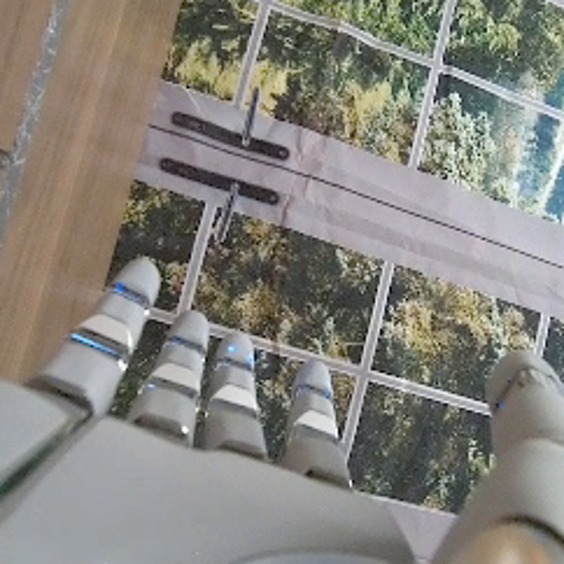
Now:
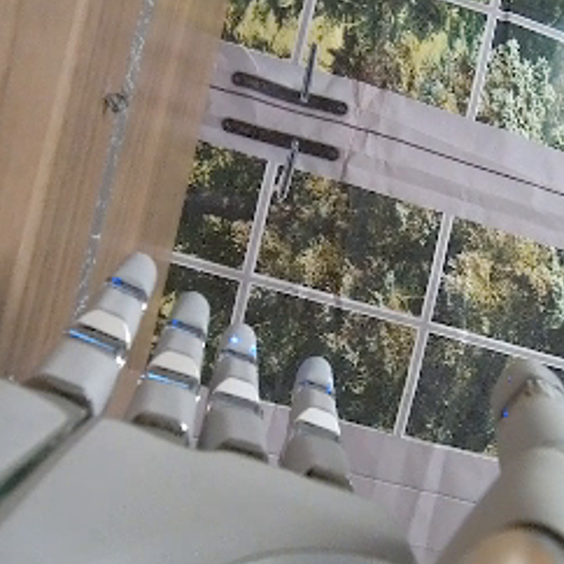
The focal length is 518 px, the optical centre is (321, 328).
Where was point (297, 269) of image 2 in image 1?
[233, 313]
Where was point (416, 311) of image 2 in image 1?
[355, 358]
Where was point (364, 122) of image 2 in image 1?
[306, 167]
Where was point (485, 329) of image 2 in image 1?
[425, 378]
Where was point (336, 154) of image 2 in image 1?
[277, 199]
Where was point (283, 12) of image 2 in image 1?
[226, 55]
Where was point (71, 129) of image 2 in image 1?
out of view
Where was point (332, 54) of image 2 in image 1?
[274, 99]
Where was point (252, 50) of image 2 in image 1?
[193, 91]
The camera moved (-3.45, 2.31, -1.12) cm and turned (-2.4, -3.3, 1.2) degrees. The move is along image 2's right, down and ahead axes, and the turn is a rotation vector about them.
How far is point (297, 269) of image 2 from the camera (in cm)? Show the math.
In image 1: (233, 313)
Lens distortion: small
Corrected for the turn = (233, 313) rotated by (2.4, 3.3, -1.2) degrees = (263, 293)
Disparity in x = 263 − 297 = -34 px
Pixels from centre = 263 − 321 = -58 px
Depth = (focal length × move right − pixels from centre × move ahead) ÷ disparity = (518 × (-3.45) − (-58) × (-1.12)) ÷ (-34) = (-1787.1 − 64.96) ÷ (-34) = -1852.06 ÷ (-34) = 54.5 cm
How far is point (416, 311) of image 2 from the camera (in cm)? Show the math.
In image 1: (355, 358)
Lens distortion: small
Corrected for the turn = (355, 358) rotated by (2.4, 3.3, -1.2) degrees = (385, 335)
Disparity in x = 385 − 416 = -31 px
Pixels from centre = 385 − 321 = 64 px
Depth = (focal length × move right − pixels from centre × move ahead) ÷ disparity = (518 × (-3.45) − 64 × (-1.12)) ÷ (-31) = (-1787.1 − (-71.68)) ÷ (-31) = -1715.42 ÷ (-31) = 55.3 cm
